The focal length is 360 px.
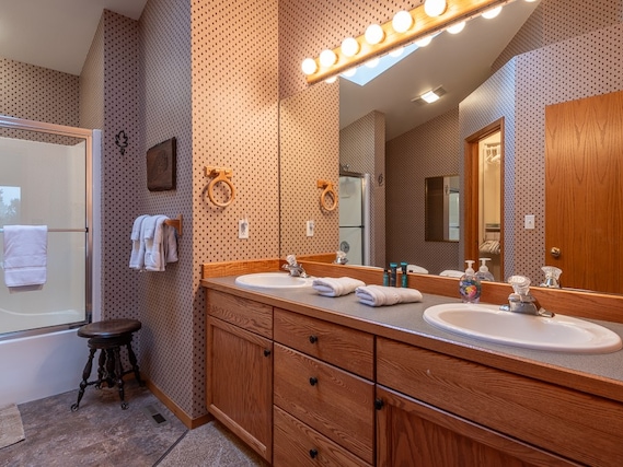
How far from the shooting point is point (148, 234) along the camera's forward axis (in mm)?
2007

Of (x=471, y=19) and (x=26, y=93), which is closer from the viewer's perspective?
(x=471, y=19)

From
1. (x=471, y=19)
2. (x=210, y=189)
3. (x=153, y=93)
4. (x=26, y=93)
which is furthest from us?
(x=26, y=93)

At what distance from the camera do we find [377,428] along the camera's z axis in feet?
3.62

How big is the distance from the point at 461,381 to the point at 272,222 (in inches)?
63.4

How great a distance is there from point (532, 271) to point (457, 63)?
92cm

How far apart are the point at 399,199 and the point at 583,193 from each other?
0.73m

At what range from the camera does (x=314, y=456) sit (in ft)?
4.32

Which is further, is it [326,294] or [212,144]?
[212,144]

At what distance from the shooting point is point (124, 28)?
102 inches

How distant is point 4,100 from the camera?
9.97 ft

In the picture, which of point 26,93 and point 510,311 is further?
point 26,93

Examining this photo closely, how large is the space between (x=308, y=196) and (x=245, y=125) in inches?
22.7

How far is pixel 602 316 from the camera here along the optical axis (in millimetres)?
1135

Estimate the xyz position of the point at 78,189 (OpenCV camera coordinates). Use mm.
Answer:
(-1755, -330, 2660)

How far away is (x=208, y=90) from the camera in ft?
6.55

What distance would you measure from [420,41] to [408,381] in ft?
4.81

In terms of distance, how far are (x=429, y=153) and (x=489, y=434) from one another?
1158mm

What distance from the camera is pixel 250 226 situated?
7.22ft

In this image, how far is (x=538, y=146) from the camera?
1.29 m

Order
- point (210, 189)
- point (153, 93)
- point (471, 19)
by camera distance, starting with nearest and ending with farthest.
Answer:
point (471, 19) < point (210, 189) < point (153, 93)

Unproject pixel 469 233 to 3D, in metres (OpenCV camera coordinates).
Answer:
(0.65, 0.00, 1.50)

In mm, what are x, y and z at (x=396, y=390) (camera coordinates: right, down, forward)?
(249, 461, 1053)
